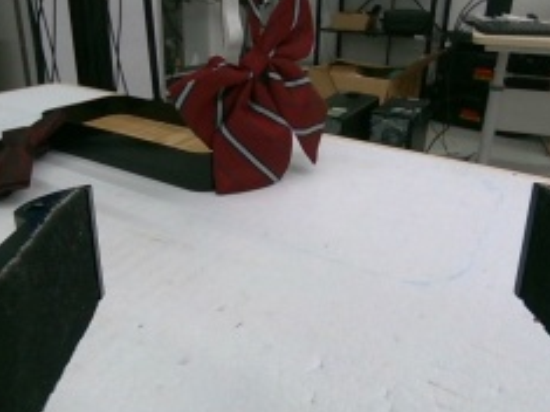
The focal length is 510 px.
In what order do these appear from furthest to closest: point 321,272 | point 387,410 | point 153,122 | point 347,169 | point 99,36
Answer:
point 99,36 > point 153,122 > point 347,169 > point 321,272 > point 387,410

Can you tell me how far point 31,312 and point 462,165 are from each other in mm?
410

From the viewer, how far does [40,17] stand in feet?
4.444

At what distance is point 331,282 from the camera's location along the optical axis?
0.268m

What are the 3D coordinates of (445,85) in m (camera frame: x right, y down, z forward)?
(0.911, -0.647, 2.738)

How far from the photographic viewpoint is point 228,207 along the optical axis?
0.347 metres

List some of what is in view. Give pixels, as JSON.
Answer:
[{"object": "red striped bow tie", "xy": [251, 111]}, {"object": "wooden floor", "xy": [153, 132]}]

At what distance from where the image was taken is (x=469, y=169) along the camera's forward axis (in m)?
0.421

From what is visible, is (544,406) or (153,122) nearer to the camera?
(544,406)

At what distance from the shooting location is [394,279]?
0.271 metres

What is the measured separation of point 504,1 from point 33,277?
1.871 meters

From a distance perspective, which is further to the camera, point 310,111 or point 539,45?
point 539,45

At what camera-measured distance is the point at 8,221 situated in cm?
31.8

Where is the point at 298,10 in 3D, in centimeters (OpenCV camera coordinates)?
(1.6, -13.9, 35.7)

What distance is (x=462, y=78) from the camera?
2706 millimetres

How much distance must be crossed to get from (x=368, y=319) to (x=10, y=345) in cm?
19.4

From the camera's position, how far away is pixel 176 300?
250mm

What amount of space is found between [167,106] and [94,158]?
0.329ft
